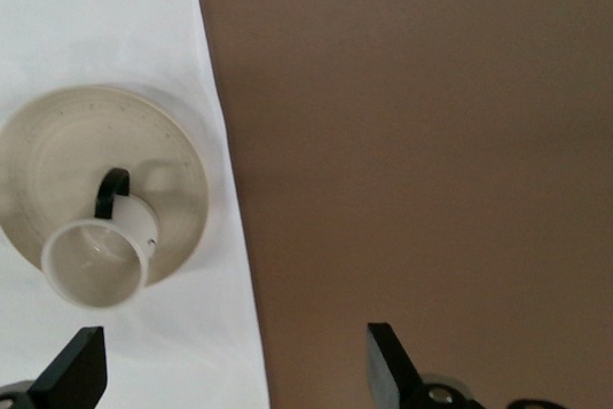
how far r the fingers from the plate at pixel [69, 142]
roughly 36.6 cm

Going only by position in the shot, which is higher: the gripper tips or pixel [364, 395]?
the gripper tips

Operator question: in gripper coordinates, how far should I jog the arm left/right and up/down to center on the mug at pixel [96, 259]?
17.0 cm left, then 7.2 cm down

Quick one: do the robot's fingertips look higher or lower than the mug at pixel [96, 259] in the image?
lower

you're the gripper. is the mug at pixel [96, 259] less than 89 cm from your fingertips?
yep

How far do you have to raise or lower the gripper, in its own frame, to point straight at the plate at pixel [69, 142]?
5.5 cm up

